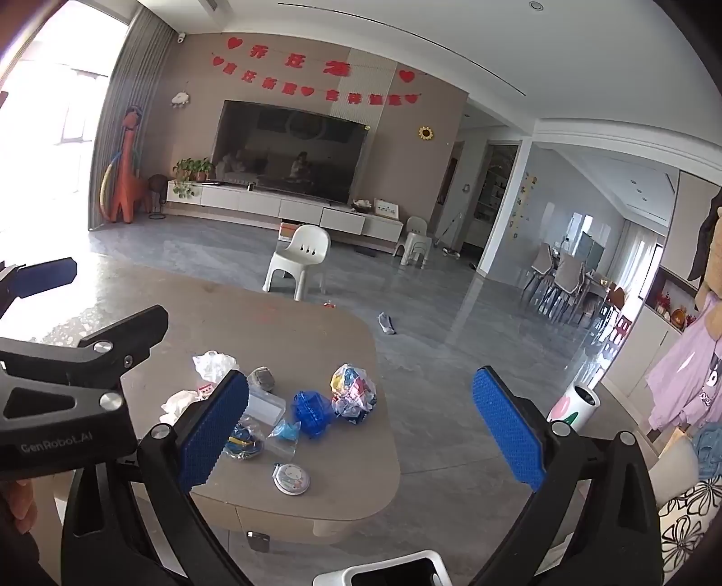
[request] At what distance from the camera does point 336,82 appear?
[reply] About 240 cm.
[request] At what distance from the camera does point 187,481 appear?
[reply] About 6 cm.
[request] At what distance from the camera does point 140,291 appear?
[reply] About 66 cm.
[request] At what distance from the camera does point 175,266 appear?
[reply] About 174 cm.
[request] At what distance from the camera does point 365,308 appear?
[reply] About 197 cm.
